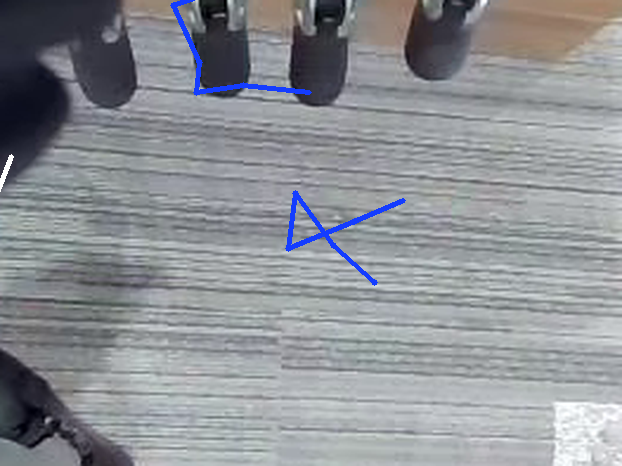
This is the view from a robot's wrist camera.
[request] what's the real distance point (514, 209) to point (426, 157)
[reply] 8.8 cm
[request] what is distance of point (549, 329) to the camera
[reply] 67.1 cm
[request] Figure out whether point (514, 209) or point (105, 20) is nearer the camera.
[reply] point (105, 20)
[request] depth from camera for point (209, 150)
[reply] 62.6 cm
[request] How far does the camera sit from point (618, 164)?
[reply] 71.9 cm
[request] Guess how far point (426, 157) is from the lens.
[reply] 67.4 cm
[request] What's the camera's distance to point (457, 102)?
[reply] 69.2 cm
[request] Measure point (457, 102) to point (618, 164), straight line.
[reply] 15.7 cm
